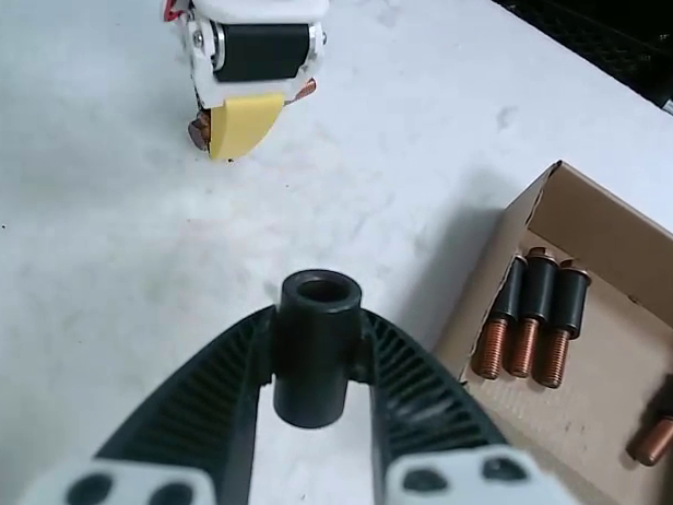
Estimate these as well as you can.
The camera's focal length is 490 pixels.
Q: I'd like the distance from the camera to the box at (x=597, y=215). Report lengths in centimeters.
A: Approx. 26.4cm
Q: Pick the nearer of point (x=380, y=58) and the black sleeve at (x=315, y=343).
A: The black sleeve at (x=315, y=343)
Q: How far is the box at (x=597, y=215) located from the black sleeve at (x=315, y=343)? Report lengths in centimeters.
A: Approx. 20.9cm
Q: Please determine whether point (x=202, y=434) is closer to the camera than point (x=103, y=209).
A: Yes
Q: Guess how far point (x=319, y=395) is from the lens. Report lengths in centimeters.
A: Approx. 12.8cm
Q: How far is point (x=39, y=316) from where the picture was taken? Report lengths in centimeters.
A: Approx. 20.0cm
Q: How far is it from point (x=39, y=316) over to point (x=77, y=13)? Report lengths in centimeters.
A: Approx. 18.5cm
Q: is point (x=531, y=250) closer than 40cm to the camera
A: Yes
